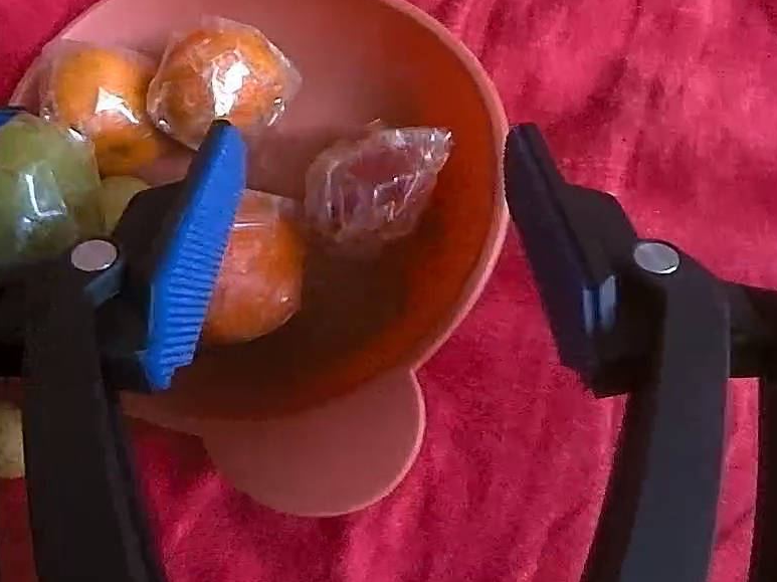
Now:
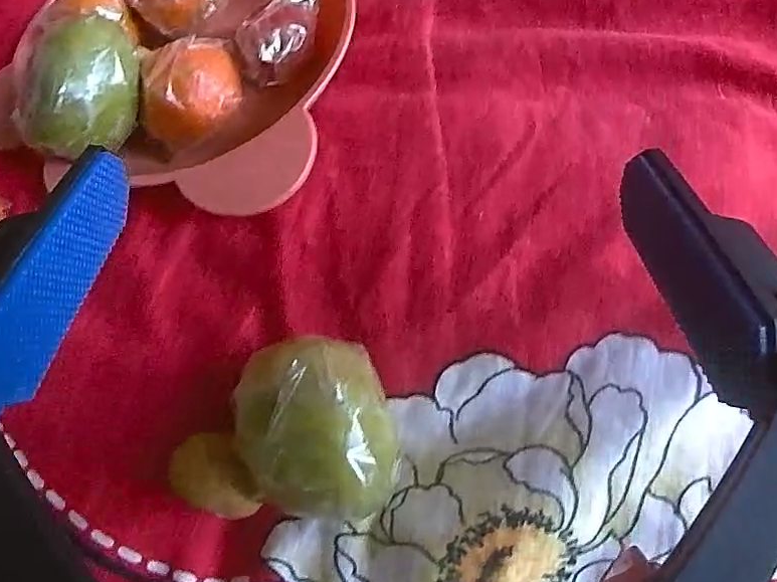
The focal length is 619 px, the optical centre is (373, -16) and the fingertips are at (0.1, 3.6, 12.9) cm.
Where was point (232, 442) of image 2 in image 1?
out of view
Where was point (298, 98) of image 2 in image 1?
[406, 350]
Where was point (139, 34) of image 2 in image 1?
[157, 146]
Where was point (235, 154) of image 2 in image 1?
[300, 423]
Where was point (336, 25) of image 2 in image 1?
[474, 196]
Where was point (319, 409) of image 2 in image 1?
out of view
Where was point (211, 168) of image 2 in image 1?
[262, 436]
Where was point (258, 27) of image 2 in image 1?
[342, 170]
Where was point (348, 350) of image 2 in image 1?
out of view
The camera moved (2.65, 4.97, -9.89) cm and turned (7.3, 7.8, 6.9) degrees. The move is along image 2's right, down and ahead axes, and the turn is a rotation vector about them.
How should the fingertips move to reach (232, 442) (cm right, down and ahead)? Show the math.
Match in image 1: out of view, so can't triangulate
Depth by eye ≈ 11.9 cm
Right of the camera ≈ -3.5 cm
Down from the camera ≈ 11.4 cm
Offset = (right, down, depth) − fingertips = (-3.5, 11.4, 11.9) − (0.1, 3.6, 12.9) = (-3.6, 7.8, -1.0) cm
Between the fingers? no
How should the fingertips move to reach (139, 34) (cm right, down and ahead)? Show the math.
Match in image 1: (157, 146)
Lens distortion: large, but it mostly cancels out here
Without the rotation = (157, 146) rotated by (-7.3, -7.8, -6.9) degrees = (73, 280)
Disparity in y = 280 − 34 = 246 px
Pixels from centre = 280 − (-16) = 296 px
Depth = (focal length × move down − pixels from centre × move ahead) / disparity = (619 × 4.97 − 296 × (-9.89)) / 246 = (3076.43 − (-2927.44)) / 246 = 6003.87 / 246 = 24.4 cm
Right of the camera ≈ -9.8 cm
Down from the camera ≈ 2.1 cm
Offset = (right, down, depth) − fingertips = (-9.8, 2.1, 24.4) − (0.1, 3.6, 12.9) = (-9.9, -1.5, 11.5) cm
Between the fingers? no
